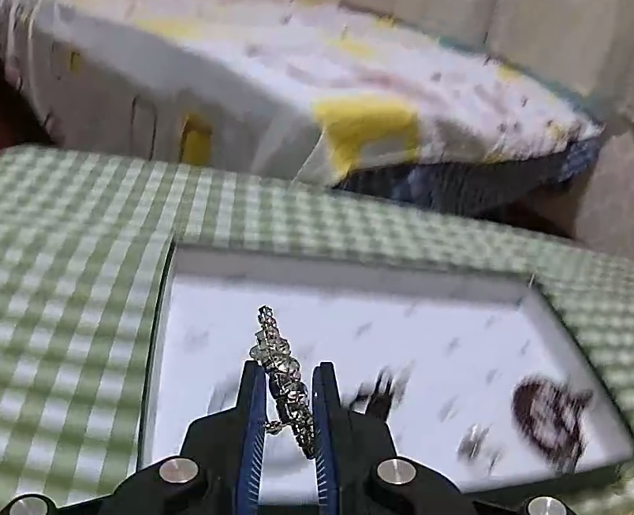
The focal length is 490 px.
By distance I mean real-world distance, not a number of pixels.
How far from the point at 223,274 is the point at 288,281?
52 millimetres

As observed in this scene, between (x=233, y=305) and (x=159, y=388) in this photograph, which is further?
(x=233, y=305)

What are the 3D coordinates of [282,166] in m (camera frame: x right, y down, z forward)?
(-0.044, -0.119, 0.624)

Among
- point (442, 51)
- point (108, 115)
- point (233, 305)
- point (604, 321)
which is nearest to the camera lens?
point (233, 305)

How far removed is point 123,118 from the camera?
2.953 feet

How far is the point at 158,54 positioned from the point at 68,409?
28.25 inches

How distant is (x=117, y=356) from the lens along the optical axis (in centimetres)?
29.1

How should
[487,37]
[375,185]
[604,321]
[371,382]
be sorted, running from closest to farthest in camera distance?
1. [371,382]
2. [604,321]
3. [375,185]
4. [487,37]

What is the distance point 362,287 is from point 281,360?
0.273 metres

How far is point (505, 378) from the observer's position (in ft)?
1.170

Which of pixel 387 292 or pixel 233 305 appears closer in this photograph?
pixel 233 305

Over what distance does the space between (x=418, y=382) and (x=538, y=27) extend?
1.720 meters

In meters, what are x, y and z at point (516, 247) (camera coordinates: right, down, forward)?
(0.260, -0.013, 0.595)

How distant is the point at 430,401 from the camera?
1.054 ft

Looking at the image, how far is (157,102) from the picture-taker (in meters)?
0.801

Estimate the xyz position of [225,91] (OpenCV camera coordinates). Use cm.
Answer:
(-13.3, -24.4, 67.7)

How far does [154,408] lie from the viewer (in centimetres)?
25.5

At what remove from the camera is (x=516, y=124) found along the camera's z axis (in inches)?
44.79

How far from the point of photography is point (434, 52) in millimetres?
1491

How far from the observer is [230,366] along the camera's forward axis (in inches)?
12.13

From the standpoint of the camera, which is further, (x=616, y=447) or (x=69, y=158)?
(x=69, y=158)

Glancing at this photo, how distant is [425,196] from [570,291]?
338 millimetres

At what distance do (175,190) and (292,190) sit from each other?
0.466ft
